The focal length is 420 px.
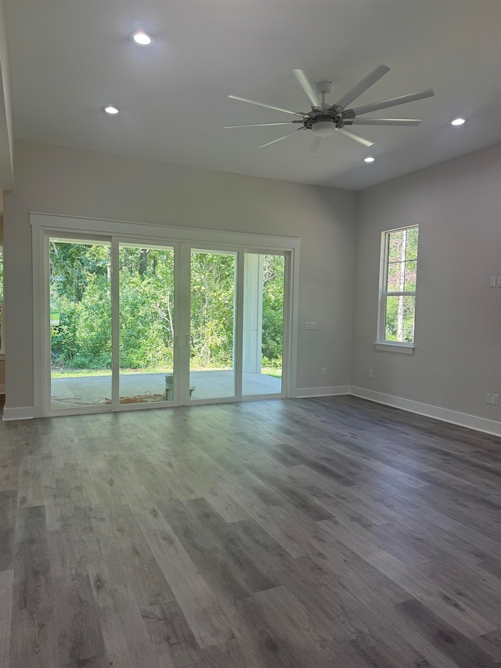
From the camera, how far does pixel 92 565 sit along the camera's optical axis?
7.13 ft

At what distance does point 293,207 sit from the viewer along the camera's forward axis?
6.30 meters

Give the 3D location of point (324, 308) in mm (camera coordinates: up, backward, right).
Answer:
(393, -6664, 1161)

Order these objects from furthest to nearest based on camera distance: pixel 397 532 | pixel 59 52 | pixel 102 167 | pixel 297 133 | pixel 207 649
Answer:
pixel 102 167, pixel 297 133, pixel 59 52, pixel 397 532, pixel 207 649

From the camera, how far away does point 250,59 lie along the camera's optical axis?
309 centimetres

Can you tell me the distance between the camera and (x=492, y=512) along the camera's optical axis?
9.23ft

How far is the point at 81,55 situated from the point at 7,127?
0.75 m

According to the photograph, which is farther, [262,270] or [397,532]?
[262,270]

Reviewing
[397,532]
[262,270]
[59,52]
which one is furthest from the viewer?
[262,270]

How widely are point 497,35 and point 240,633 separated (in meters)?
3.74

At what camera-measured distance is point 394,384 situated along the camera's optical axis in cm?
605

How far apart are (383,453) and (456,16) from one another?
11.0ft

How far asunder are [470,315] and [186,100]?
384 centimetres

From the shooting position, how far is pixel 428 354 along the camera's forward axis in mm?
5504

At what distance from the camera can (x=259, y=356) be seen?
629 centimetres

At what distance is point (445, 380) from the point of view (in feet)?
17.3

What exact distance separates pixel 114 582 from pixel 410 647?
1.33 meters

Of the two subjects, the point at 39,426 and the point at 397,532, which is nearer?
the point at 397,532

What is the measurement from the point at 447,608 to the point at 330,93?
362 cm

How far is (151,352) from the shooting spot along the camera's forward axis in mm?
5586

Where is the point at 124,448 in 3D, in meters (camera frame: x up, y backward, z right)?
(-1.07, -3.98, -1.18)

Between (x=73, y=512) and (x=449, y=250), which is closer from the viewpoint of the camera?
(x=73, y=512)

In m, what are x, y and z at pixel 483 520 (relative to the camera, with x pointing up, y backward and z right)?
(-1.19, -2.70, 1.48)
